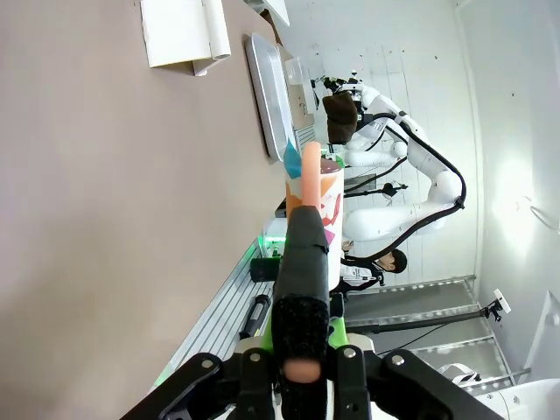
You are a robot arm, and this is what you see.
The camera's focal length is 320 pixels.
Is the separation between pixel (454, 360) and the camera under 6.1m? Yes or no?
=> yes
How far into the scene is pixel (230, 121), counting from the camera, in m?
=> Maybe 0.60m.
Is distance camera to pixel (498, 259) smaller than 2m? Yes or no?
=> no
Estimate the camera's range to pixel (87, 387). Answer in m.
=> About 0.21m.
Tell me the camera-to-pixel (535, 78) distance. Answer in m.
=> Depth: 1.74m.
